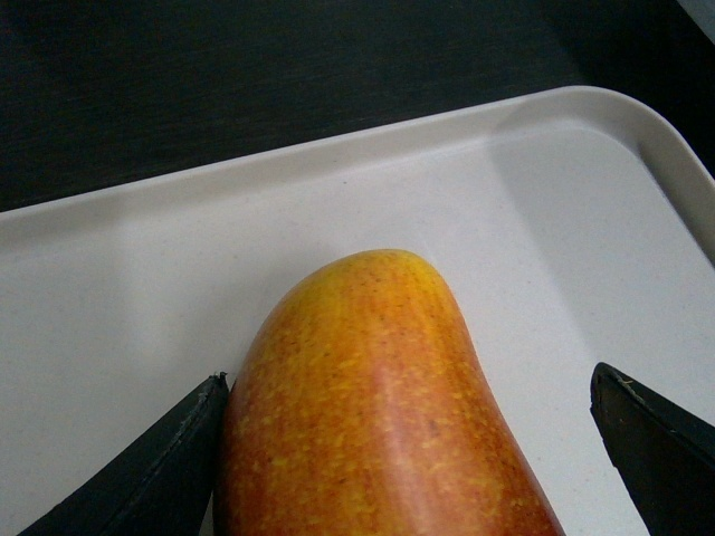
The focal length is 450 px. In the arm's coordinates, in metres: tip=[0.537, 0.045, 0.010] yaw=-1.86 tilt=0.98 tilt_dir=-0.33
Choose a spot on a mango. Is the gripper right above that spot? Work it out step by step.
Mango: pixel (381, 413)
Going straight down, the gripper lands at: (407, 379)
Error right in the image ≈ -0.008 m
Error up in the image ≈ -0.011 m
Image right, in the arm's axes = (cos(yaw), sin(yaw)) = (cos(-1.86), sin(-1.86)) = (-0.285, -0.958)
Image up, in the arm's axes = (-sin(yaw), cos(yaw)) = (0.958, -0.285)
Move = error right · image right + error up · image up = -0.008 · (-0.285, -0.958) + (-0.011) · (0.958, -0.285) = (-0.008, 0.011) m
Goal = tip + move = (0.537, 0.045) + (-0.008, 0.011) = (0.529, 0.056) m
Distance to move = √((-0.008)² + 0.011²) = 0.014 m
Lined up (within 0.02 m)? 0.014 < 0.02, so yes
